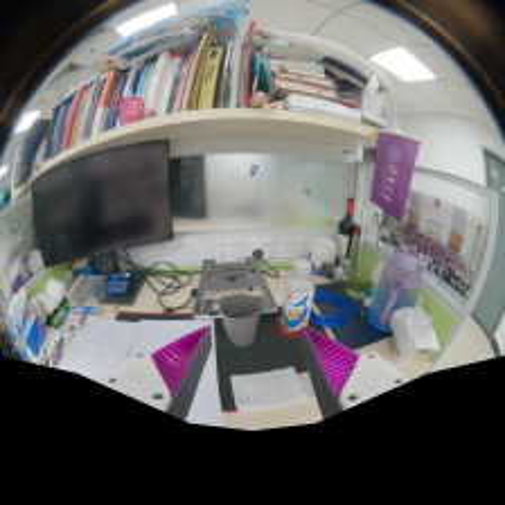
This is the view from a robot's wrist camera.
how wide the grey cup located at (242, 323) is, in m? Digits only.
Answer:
0.065
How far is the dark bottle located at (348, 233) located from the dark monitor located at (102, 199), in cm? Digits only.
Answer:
81.4
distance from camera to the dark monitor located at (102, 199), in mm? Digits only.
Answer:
440
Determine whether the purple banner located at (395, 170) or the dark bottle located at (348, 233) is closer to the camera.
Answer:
purple banner
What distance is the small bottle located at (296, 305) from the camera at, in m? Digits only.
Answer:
0.398
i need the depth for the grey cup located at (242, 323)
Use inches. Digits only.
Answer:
14.1
